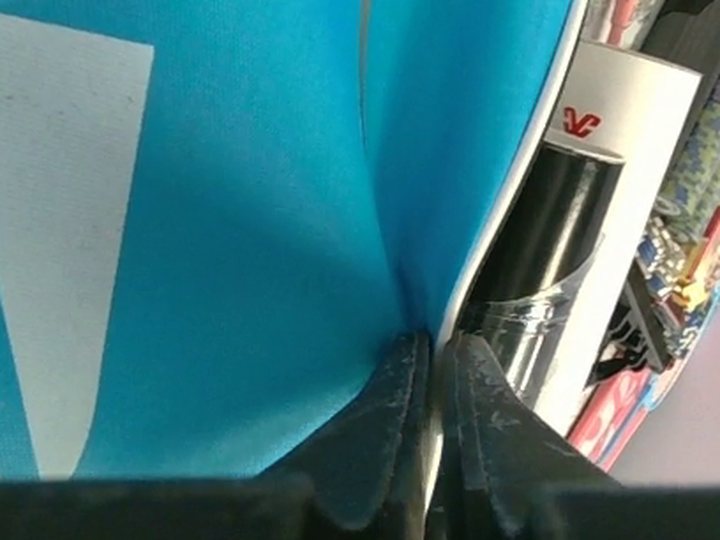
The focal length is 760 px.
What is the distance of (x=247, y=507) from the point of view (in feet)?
0.110

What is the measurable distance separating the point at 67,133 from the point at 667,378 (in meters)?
0.876

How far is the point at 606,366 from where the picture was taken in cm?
60.0

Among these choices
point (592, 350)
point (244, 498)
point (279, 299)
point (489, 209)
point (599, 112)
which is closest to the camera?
point (244, 498)

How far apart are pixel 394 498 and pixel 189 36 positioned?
0.090m

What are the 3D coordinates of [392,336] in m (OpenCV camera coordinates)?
(0.006, 0.012, 0.138)

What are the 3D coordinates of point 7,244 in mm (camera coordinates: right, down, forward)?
(-58, -4, 133)

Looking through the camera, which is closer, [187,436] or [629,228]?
[187,436]

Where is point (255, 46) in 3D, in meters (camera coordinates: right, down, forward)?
(-0.018, -0.039, 0.133)

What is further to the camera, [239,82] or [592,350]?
[592,350]

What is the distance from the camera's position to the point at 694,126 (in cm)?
41.9

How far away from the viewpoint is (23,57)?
123mm

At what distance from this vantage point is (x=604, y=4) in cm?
37.9

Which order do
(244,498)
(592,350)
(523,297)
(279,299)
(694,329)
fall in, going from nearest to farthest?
(244,498) < (279,299) < (523,297) < (592,350) < (694,329)

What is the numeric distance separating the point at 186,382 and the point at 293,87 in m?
0.060

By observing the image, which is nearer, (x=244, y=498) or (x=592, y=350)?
(x=244, y=498)

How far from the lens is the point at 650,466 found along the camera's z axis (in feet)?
3.048

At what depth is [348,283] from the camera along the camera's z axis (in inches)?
5.60

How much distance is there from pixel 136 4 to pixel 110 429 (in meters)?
0.079

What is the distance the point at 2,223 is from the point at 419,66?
2.96 inches

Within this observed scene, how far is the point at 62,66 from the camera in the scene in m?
0.125

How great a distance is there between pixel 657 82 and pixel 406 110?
0.231 meters

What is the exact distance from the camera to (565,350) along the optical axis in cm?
36.8
